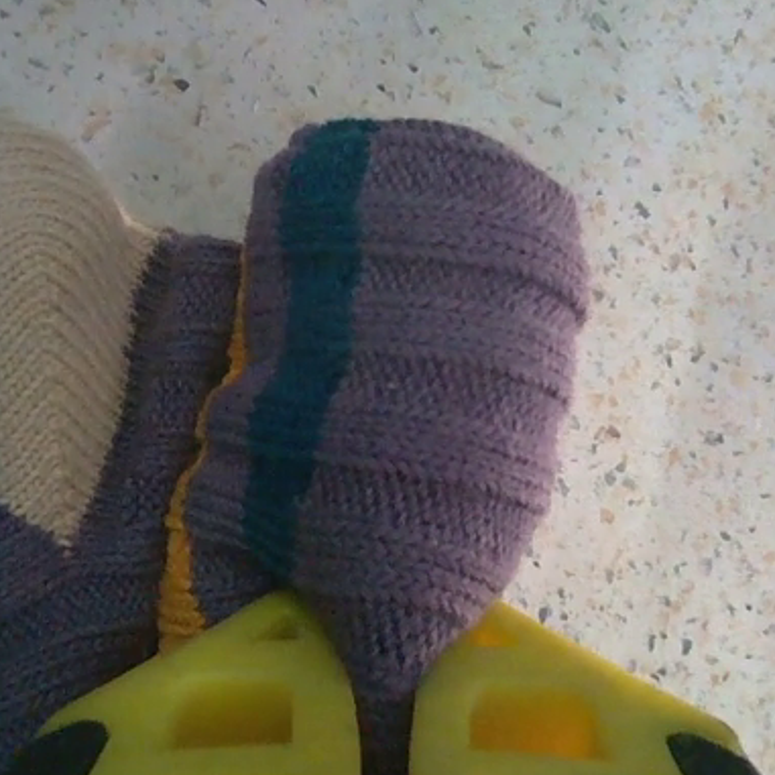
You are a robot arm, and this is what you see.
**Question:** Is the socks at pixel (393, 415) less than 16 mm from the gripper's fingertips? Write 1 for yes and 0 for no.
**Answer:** 0

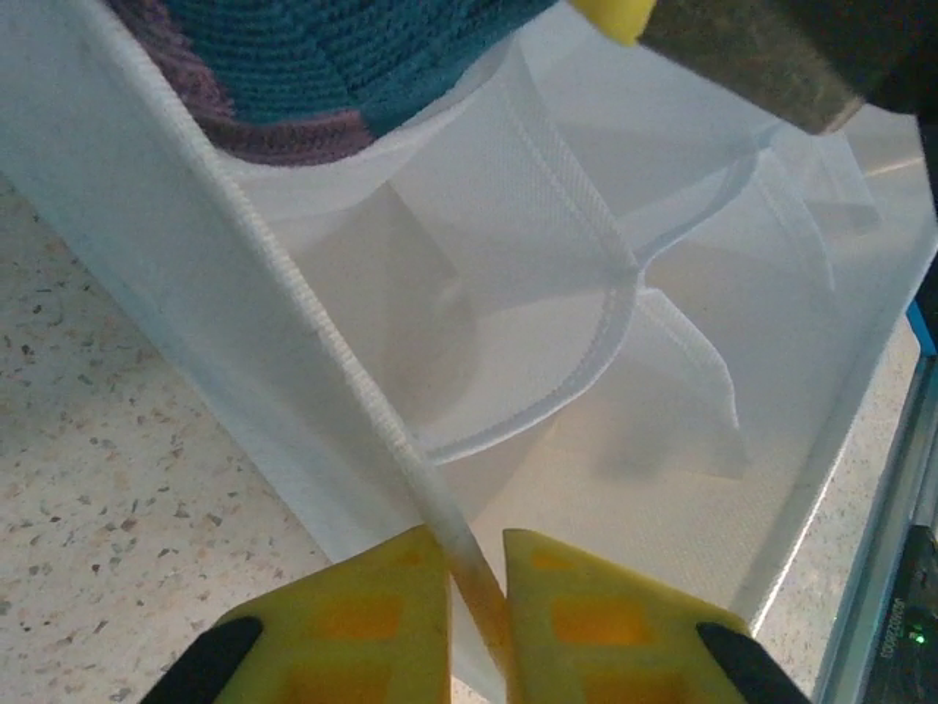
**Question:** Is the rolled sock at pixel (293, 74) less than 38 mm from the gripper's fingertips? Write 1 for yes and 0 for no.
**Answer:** 0

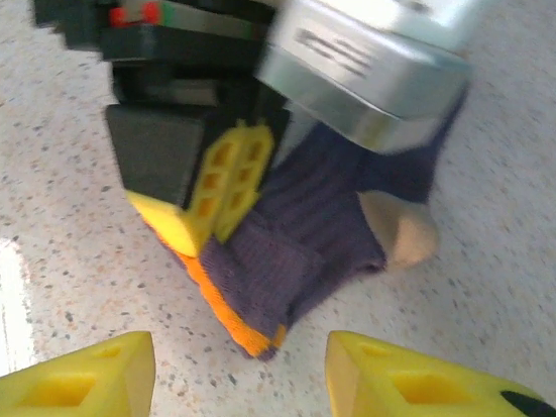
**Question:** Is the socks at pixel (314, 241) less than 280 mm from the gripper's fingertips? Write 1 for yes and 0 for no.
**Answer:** 1

